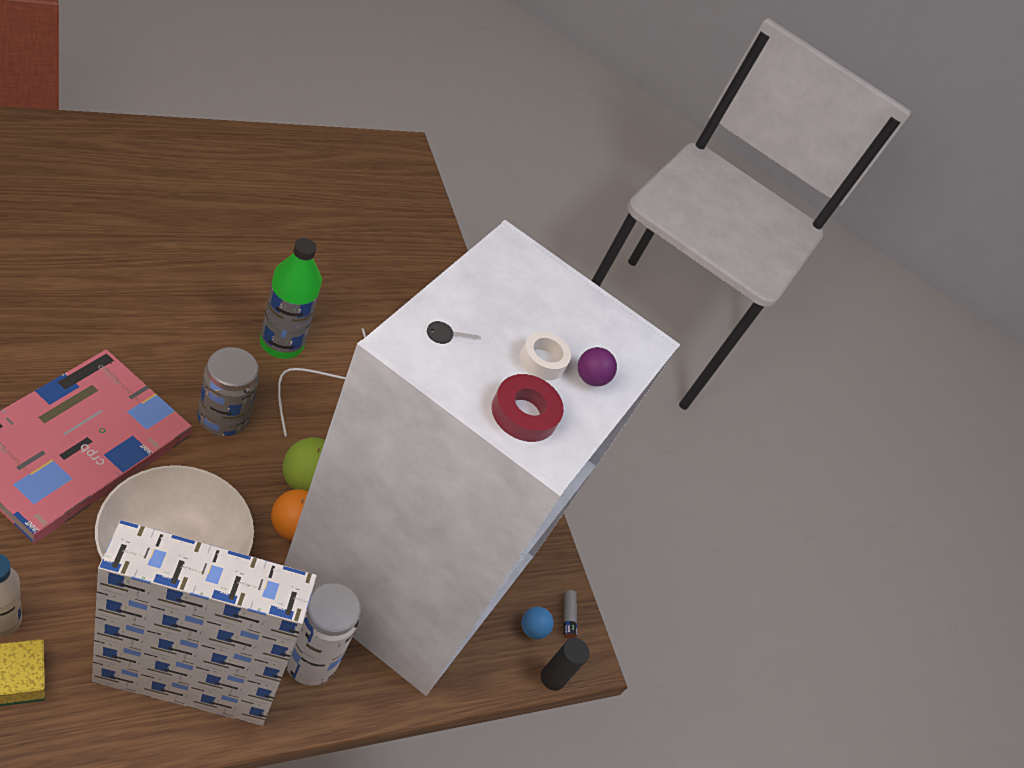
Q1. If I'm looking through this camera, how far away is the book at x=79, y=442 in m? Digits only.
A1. 1.35

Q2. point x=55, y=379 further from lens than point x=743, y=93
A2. Nope

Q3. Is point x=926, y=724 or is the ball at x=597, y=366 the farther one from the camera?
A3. point x=926, y=724

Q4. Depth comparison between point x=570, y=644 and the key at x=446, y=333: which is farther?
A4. point x=570, y=644

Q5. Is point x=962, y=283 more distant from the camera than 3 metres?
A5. Yep

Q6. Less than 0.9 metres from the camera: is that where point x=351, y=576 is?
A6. Nope

